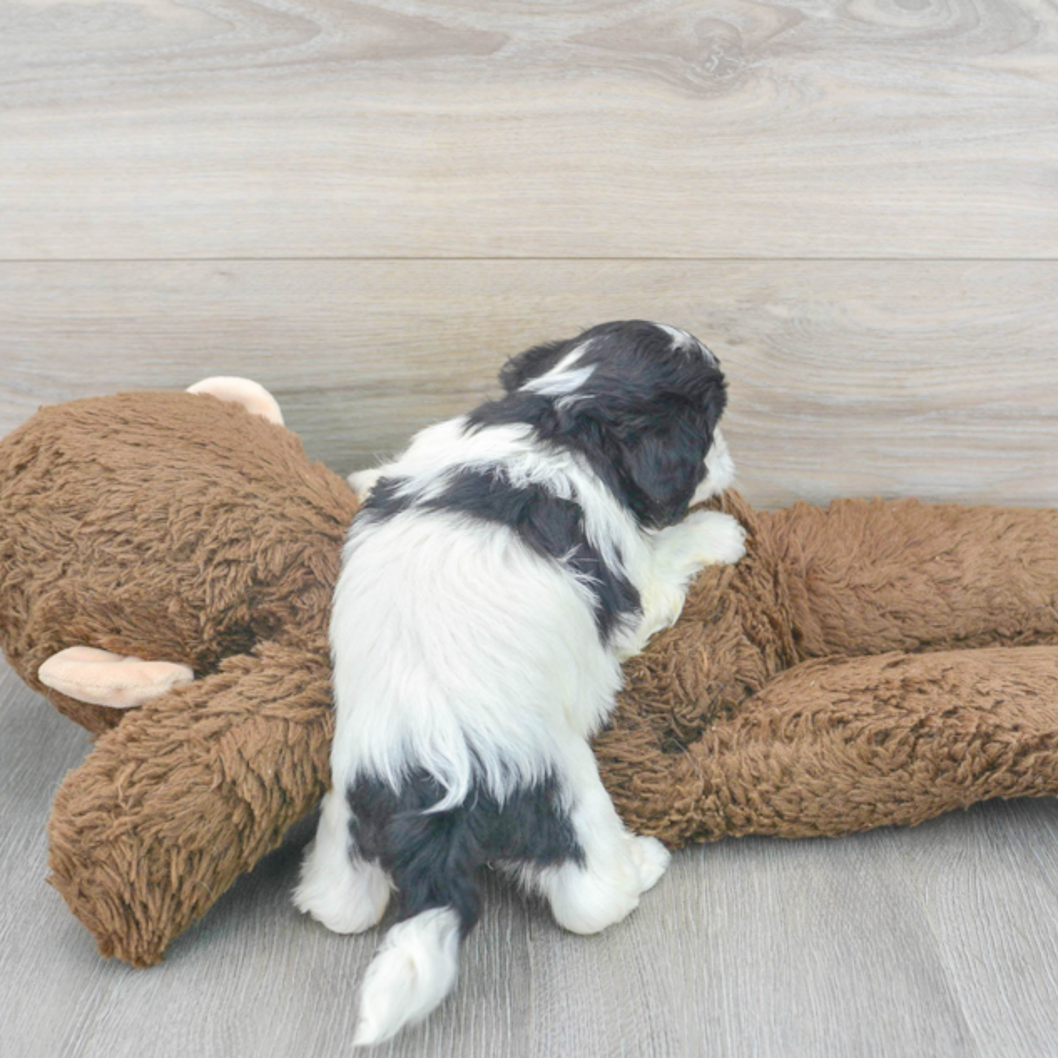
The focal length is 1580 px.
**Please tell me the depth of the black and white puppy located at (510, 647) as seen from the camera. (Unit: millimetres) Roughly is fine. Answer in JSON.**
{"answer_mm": 675}

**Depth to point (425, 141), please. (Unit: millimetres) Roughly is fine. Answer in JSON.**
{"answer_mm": 832}

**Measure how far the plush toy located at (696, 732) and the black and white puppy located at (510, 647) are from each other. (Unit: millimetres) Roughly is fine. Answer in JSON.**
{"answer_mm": 141}

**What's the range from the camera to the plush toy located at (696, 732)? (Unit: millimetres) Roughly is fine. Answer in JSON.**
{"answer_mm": 775}

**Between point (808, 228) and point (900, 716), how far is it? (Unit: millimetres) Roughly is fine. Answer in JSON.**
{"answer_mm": 270}

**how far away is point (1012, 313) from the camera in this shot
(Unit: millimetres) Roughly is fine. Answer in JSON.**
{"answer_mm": 865}

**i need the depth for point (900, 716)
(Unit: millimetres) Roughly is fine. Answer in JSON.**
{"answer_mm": 752}

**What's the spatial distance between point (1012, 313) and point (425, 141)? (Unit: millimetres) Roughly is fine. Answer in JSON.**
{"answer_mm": 331}

